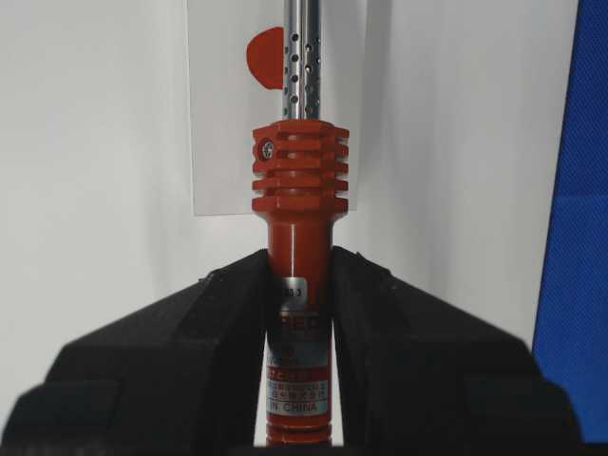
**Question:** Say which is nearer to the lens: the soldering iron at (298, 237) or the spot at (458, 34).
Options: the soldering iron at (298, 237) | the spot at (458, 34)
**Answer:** the soldering iron at (298, 237)

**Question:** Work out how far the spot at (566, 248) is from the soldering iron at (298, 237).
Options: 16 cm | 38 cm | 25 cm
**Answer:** 16 cm

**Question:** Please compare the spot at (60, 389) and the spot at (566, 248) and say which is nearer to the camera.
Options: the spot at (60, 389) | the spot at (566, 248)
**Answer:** the spot at (60, 389)

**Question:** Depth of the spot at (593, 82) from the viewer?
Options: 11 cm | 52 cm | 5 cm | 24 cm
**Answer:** 24 cm

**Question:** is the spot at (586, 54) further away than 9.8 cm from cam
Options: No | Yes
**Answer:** Yes

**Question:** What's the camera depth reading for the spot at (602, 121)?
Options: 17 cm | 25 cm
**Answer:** 25 cm

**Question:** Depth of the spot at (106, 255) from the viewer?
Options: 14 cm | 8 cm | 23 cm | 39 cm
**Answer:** 23 cm

